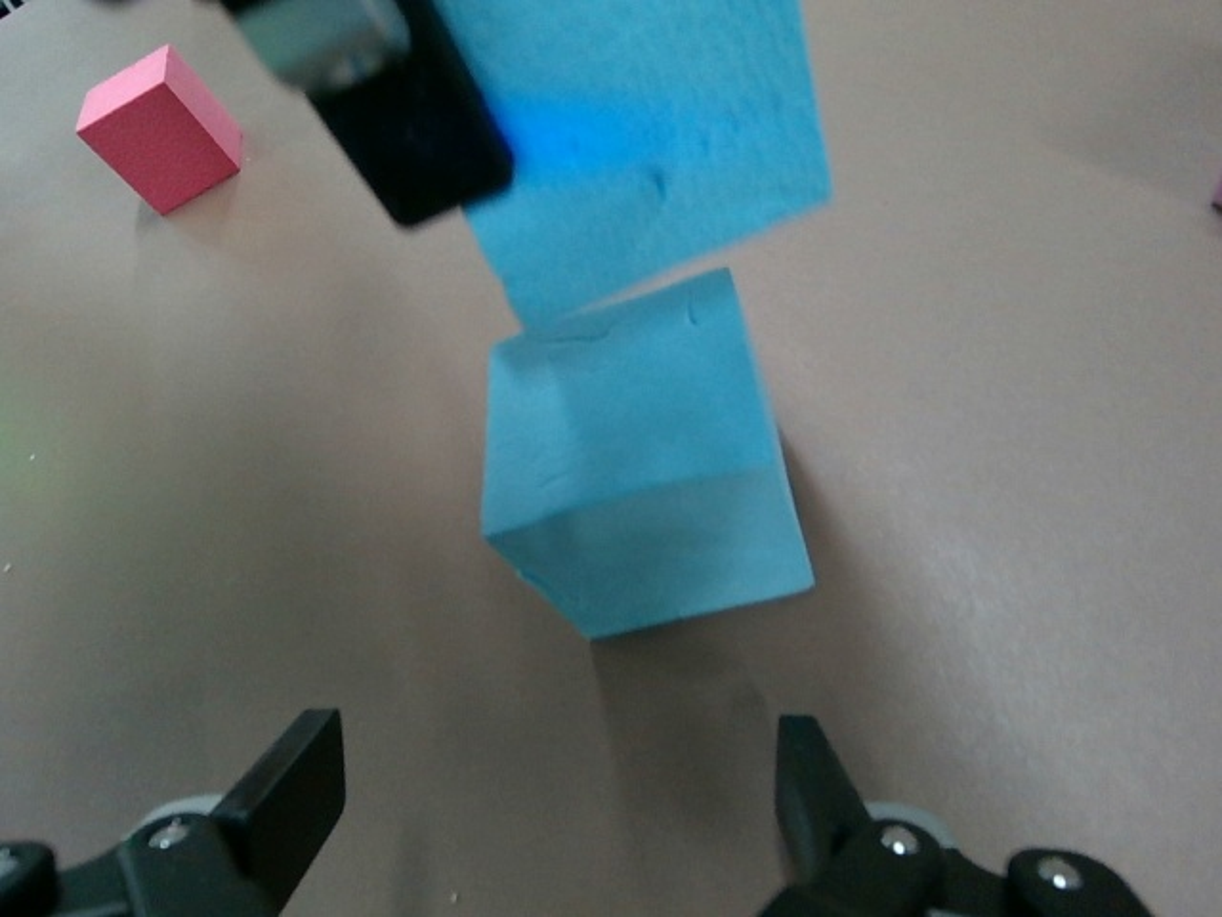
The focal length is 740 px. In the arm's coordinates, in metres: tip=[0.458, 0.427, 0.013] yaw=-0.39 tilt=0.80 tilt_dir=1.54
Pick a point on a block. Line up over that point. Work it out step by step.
Block: at (638, 501)
Spot straight below the gripper: (600, 752)
Offset right in the picture ≈ 0.030 m
Offset up in the picture ≈ 0.032 m
Picture right, in the arm's axes = (cos(yaw), sin(yaw)) = (cos(-0.39), sin(-0.39)) = (0.925, -0.380)
Picture up, in the arm's axes = (-sin(yaw), cos(yaw)) = (0.380, 0.925)
Move = offset right × picture right + offset up × picture up = 0.030 × (0.925, -0.380) + 0.032 × (0.380, 0.925) = (0.040, 0.018) m
Goal = tip + move = (0.458, 0.427) + (0.040, 0.018) = (0.498, 0.445) m
Length of the move = √(0.040² + 0.018²) = 0.044 m
Lined up already (within 0.02 m)? 0.044 ≥ 0.02, so no
